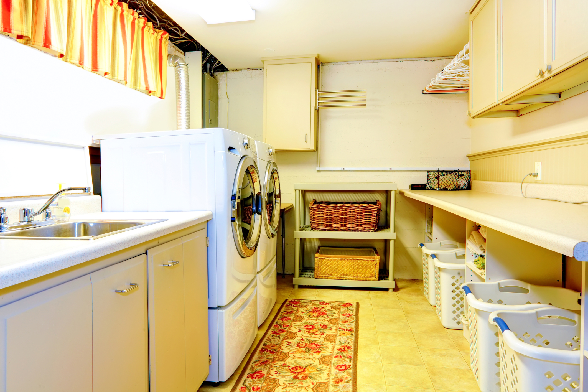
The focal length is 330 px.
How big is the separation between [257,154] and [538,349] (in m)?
1.67

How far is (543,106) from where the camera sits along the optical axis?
6.80 ft

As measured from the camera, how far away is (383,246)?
356 centimetres

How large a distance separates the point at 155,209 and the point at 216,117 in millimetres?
2272

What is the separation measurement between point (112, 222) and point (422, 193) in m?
2.23

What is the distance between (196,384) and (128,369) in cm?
57

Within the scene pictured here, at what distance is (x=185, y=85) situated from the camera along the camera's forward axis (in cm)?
279

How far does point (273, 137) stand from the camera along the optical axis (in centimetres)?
335

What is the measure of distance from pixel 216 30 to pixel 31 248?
2383 mm

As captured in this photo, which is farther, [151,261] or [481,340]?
[481,340]

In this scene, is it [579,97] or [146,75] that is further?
[146,75]

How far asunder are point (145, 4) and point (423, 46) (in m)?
2.39

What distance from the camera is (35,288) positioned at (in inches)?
28.8

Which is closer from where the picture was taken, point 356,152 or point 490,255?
point 490,255

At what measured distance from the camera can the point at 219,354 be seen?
1649 millimetres

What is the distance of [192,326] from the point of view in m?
1.46

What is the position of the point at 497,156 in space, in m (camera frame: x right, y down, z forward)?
(1.65, -0.32, 2.71)

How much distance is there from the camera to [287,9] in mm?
2391

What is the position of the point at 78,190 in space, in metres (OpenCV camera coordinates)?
(-1.14, -0.03, 1.76)

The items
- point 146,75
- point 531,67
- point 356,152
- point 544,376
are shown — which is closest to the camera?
point 544,376

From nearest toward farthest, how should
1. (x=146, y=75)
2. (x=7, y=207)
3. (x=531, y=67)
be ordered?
(x=7, y=207) → (x=531, y=67) → (x=146, y=75)

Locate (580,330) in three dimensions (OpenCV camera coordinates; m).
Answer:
(0.92, 0.43, 1.07)

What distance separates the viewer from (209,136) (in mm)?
1631
